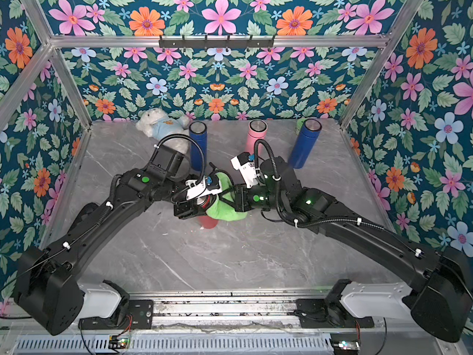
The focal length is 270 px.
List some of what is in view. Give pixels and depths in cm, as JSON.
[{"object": "blue thermos", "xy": [304, 143], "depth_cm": 96.5}]
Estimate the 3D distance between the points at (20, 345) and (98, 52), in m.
0.923
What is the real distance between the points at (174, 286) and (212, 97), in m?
0.738
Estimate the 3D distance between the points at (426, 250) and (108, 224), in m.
0.535
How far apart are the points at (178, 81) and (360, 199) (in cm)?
82.9
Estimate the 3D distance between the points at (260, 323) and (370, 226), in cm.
44.6
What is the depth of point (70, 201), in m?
0.995
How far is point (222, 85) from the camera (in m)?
1.119
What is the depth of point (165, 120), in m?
1.113
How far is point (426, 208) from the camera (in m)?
0.829
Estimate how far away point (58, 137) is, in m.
1.052
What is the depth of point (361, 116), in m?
1.145
